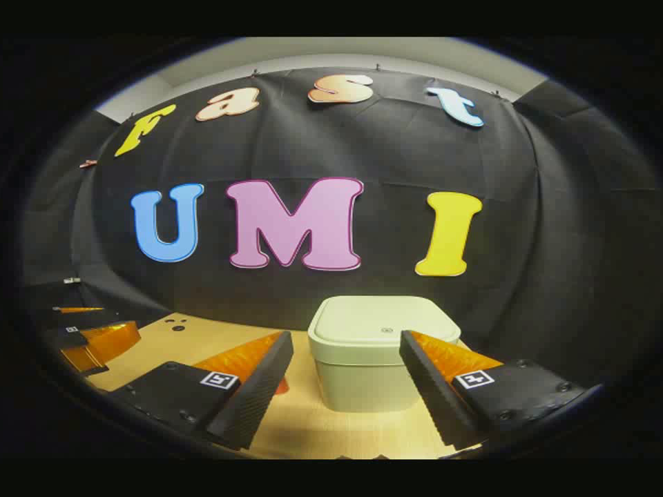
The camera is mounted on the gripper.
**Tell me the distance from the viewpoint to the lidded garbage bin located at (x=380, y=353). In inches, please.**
9.2 inches

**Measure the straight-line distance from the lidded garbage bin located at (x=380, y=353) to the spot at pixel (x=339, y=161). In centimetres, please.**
47.7 centimetres

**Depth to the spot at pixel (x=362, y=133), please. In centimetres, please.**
45.6 centimetres

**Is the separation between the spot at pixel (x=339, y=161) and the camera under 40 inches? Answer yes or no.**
yes

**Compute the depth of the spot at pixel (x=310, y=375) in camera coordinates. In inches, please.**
18.3 inches

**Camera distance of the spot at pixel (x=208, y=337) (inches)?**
23.9 inches

